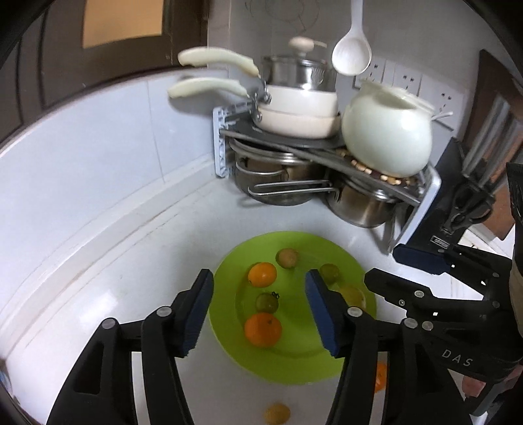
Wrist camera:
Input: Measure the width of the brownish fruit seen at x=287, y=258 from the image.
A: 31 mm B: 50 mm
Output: A
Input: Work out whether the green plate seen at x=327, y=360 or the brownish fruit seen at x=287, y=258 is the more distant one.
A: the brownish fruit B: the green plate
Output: A
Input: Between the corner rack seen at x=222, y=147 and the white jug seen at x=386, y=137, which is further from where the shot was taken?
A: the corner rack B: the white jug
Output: A
